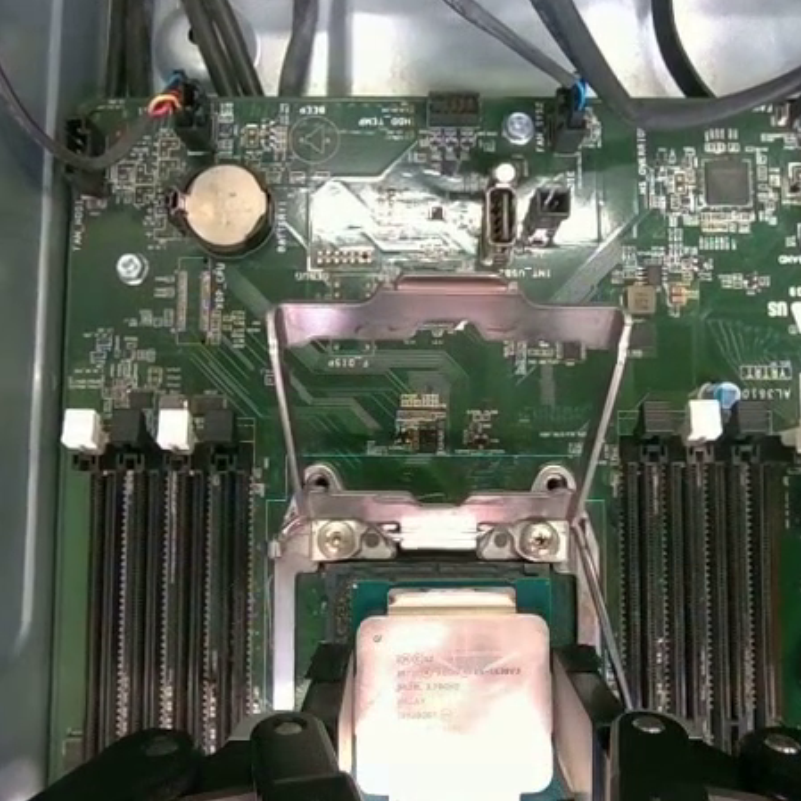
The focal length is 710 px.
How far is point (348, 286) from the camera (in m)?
0.17
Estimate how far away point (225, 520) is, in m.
0.17
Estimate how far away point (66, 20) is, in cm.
17.4
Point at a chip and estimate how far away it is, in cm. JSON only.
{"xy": [728, 173], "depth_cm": 17.4}
